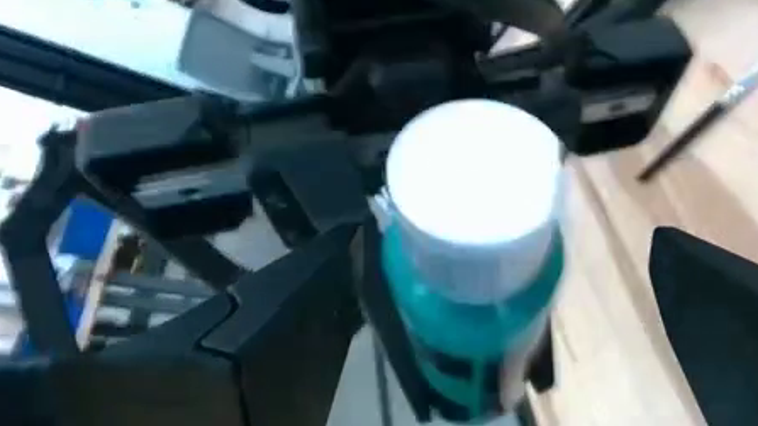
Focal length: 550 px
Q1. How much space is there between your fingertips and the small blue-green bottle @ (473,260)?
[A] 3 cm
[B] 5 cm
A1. A

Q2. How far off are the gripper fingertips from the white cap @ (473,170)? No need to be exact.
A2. 3 cm.

